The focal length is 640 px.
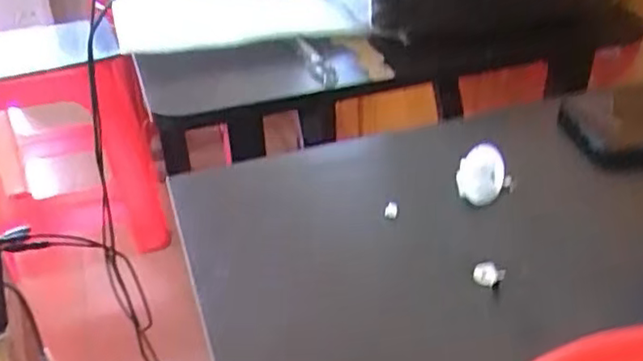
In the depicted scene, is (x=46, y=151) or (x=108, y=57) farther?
(x=46, y=151)

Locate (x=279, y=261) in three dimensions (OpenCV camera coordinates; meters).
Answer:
(-0.036, 0.070, 0.548)

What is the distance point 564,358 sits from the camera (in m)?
0.26

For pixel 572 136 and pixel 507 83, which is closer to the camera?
pixel 572 136

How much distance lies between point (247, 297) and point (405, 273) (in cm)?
14.8

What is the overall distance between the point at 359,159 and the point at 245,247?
0.501ft

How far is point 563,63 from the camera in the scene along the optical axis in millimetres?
664

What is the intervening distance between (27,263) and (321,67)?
99.3 centimetres

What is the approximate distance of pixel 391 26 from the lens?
58.2cm

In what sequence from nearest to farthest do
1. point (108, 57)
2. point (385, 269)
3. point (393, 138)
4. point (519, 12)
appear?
point (393, 138) < point (385, 269) < point (519, 12) < point (108, 57)

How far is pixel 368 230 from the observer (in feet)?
1.69

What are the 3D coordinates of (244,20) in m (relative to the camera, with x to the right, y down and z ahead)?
(-0.103, -0.212, 0.845)

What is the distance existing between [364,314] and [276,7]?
421 mm

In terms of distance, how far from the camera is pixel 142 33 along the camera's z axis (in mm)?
1004

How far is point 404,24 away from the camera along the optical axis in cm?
58.4

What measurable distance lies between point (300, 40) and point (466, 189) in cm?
26.6

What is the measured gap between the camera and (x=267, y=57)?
0.57 metres

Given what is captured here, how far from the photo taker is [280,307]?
23.05 inches

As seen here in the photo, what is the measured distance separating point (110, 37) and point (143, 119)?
0.30 meters

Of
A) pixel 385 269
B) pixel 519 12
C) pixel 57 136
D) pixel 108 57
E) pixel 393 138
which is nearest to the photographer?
pixel 393 138

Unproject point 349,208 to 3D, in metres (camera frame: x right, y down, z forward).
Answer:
(0.022, 0.022, 0.492)

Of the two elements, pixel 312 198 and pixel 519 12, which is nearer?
pixel 312 198

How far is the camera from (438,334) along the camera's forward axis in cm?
57.5
